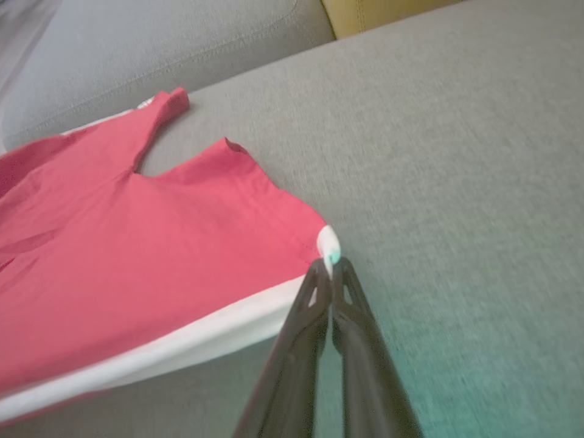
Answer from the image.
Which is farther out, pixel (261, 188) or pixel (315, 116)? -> Probably pixel (315, 116).
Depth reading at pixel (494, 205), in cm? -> 14.7 centimeters.
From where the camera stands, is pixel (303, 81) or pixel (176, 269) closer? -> Should be pixel (176, 269).
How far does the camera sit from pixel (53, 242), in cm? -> The depth is 22.2 centimeters.
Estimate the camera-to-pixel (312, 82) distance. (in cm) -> Pixel (312, 82) sits about 25.2 centimeters away.
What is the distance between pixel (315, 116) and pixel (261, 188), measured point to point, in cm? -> Looks like 7.5 centimeters.
